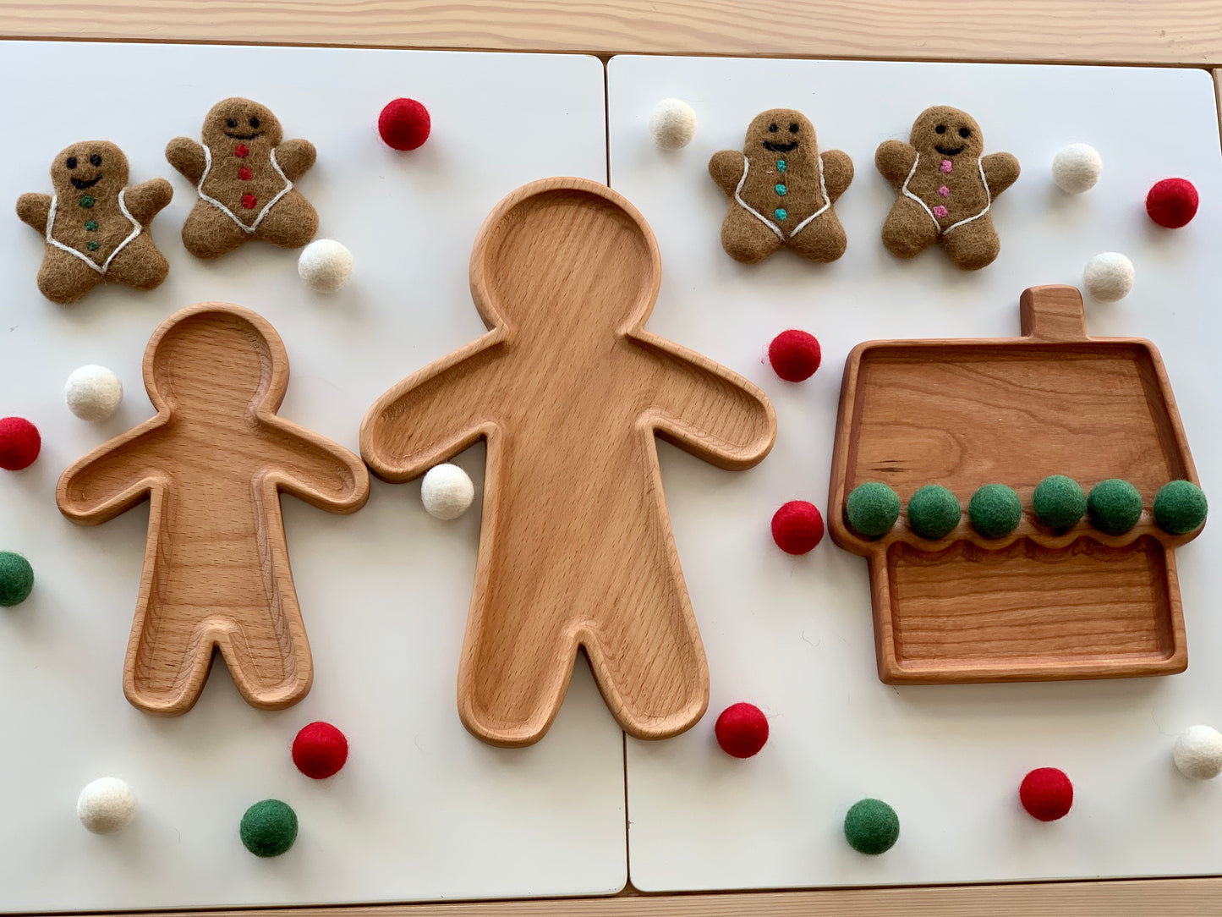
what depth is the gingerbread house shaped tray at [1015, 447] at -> 66.9 centimeters.
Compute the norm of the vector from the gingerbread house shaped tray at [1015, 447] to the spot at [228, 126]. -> 36.2 centimeters.
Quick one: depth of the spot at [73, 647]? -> 62.8 centimeters.
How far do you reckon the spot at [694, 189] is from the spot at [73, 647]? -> 32.5 centimeters.
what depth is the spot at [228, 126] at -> 65.7 centimeters.
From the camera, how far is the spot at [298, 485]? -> 62.6 centimeters.
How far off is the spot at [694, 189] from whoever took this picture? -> 68.5 centimeters.
